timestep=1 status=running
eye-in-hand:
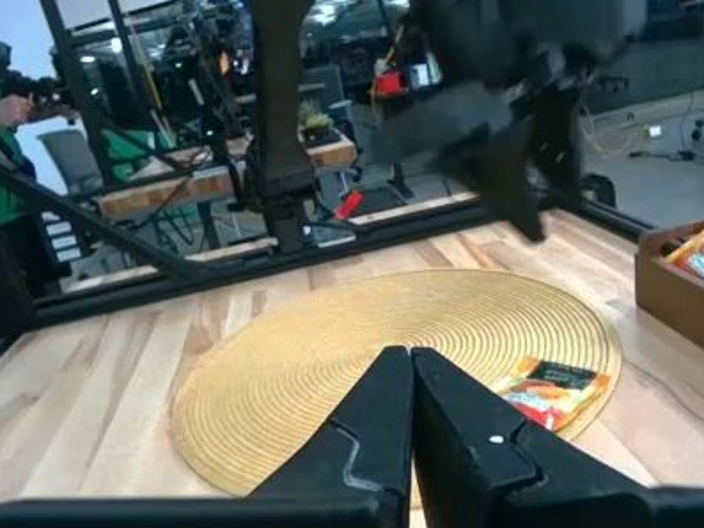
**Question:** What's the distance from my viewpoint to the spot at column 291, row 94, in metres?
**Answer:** Depth: 0.641 m.

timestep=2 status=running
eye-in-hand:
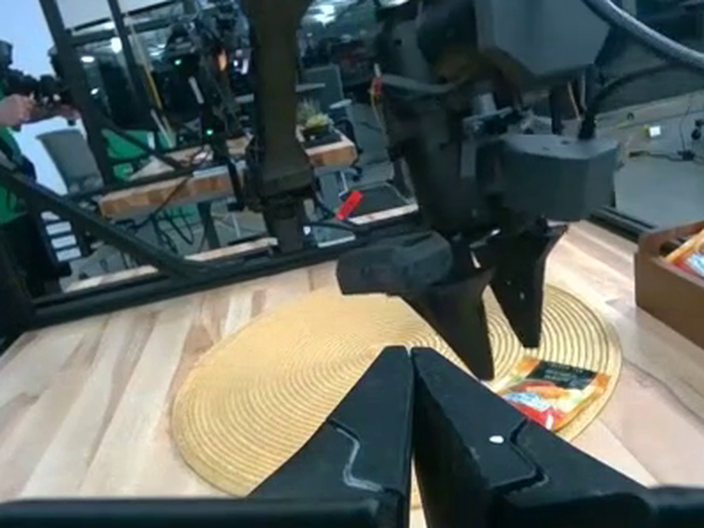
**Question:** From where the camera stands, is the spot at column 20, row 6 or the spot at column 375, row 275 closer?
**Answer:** Looks like the spot at column 375, row 275.

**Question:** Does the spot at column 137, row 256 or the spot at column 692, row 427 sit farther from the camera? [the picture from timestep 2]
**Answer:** The spot at column 137, row 256.

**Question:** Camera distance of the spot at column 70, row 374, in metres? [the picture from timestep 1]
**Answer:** 0.596 m, roughly.

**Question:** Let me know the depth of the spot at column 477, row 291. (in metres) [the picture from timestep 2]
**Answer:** Close to 0.310 m.

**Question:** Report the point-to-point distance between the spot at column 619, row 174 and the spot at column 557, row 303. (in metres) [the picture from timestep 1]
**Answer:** My estimate is 3.550 m.

